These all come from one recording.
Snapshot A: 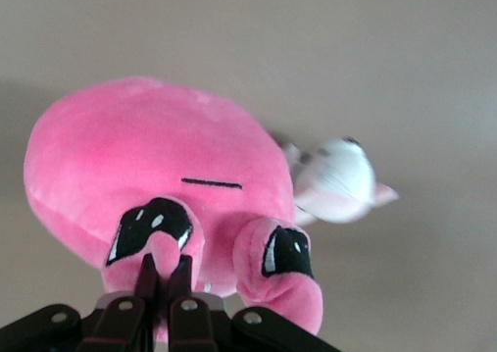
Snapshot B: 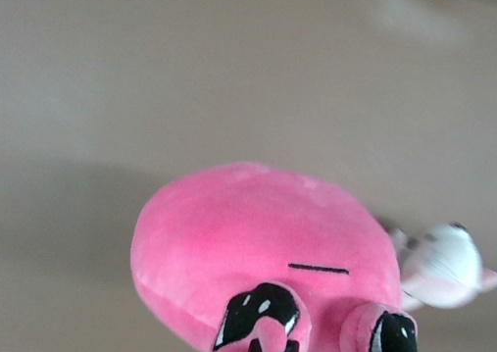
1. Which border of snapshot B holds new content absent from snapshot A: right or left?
Left
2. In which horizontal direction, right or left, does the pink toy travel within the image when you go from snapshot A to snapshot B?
Right
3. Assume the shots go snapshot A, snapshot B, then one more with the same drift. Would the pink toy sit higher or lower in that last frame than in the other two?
Lower
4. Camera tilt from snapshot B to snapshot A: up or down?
Down
